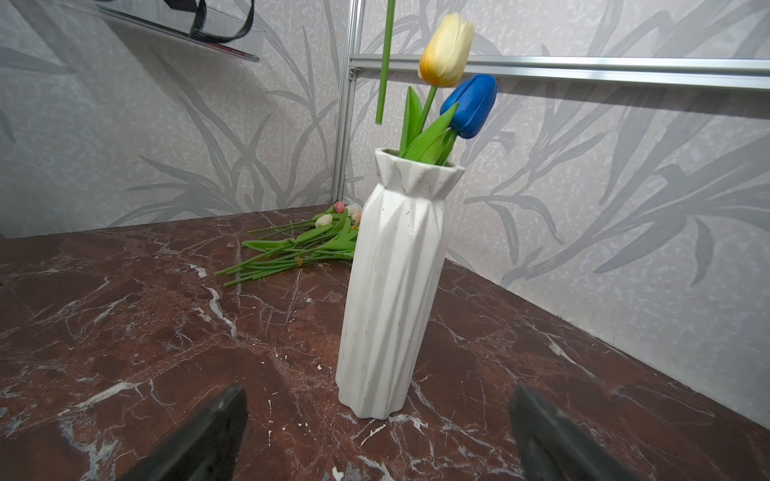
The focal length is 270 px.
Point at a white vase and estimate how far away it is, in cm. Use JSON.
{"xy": [402, 241], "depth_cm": 20.4}
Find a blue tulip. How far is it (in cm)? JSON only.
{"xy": [474, 94], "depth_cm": 19.3}
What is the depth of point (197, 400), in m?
0.265
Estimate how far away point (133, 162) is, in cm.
56.9
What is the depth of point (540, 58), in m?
0.469
